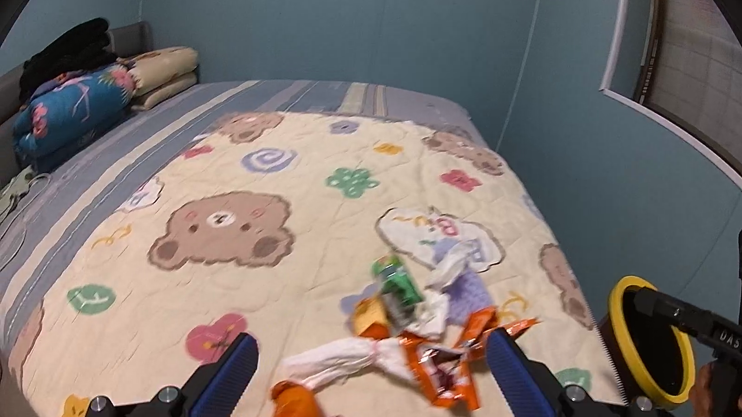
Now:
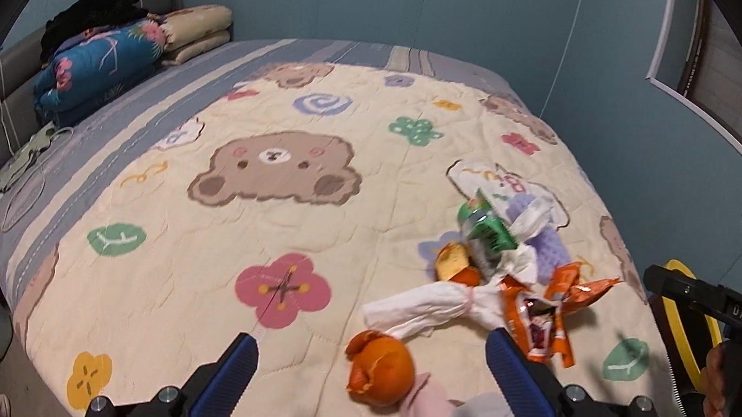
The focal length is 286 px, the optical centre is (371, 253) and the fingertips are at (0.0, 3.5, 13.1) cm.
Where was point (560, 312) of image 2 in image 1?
[466, 359]
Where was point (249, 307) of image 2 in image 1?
[196, 360]
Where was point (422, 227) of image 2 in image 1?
[346, 282]
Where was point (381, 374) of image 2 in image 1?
out of view
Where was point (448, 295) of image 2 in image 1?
[353, 349]
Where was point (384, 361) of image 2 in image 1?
[288, 406]
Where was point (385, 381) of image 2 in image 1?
out of view
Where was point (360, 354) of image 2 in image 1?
[277, 400]
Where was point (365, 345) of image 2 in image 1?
[280, 393]
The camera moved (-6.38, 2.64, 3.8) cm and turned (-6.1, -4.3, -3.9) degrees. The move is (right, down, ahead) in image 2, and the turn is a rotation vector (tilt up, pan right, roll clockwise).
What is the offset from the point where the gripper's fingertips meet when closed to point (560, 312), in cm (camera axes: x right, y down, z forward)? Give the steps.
Same point in image 1: (466, 359)
Lens distortion: too large to triangulate
Depth: about 20.3 cm
Right of the camera: about 16.3 cm
Down from the camera: about 5.1 cm
Offset = (right, down, depth) - fingertips = (16.3, 5.1, 20.3) - (0.0, 3.5, 13.1) = (16.3, 1.6, 7.2) cm
If I closed now, would that point be between the fingertips? no
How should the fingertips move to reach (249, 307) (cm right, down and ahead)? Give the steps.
Same point in image 1: (196, 360)
Lens distortion: too large to triangulate
Depth: about 22.4 cm
Right of the camera: about -10.3 cm
Down from the camera: about 4.5 cm
Offset = (right, down, depth) - fingertips = (-10.3, 4.5, 22.4) - (0.0, 3.5, 13.1) = (-10.3, 1.0, 9.3) cm
If I closed now, would that point be between the fingertips? no
